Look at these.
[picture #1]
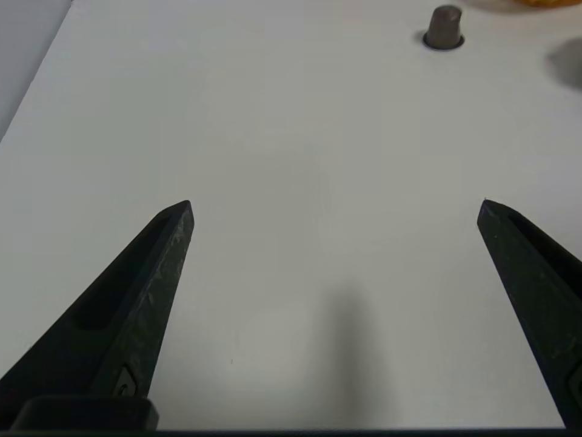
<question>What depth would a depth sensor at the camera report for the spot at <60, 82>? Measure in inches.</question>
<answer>15.1</answer>
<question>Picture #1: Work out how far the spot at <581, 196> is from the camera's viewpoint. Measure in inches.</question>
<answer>8.8</answer>
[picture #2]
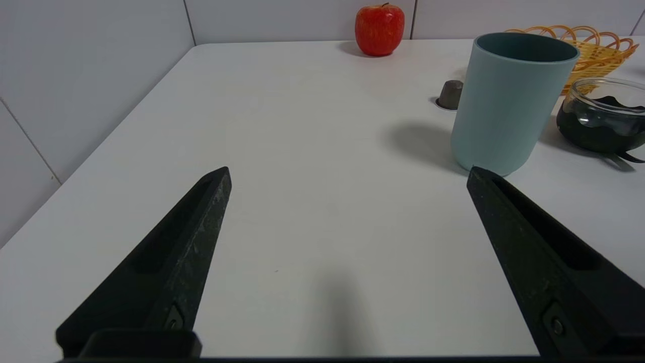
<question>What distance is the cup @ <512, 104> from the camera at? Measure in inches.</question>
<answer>9.1</answer>
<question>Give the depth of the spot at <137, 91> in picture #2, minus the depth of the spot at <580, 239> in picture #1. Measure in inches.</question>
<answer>8.9</answer>
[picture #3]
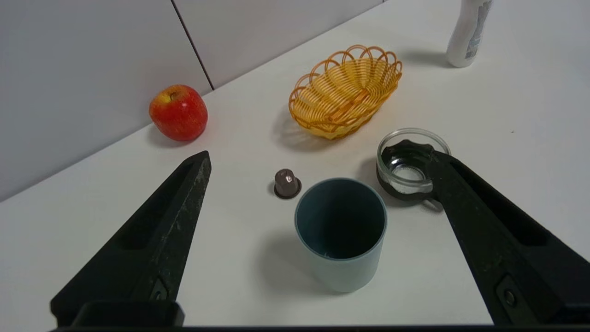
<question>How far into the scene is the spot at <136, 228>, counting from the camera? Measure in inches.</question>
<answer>3.2</answer>
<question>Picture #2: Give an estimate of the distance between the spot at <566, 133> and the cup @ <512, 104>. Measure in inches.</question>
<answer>5.2</answer>
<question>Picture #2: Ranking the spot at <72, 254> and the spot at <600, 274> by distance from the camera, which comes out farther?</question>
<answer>spot at <72, 254></answer>
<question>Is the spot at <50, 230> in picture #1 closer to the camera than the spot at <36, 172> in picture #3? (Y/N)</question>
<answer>Y</answer>
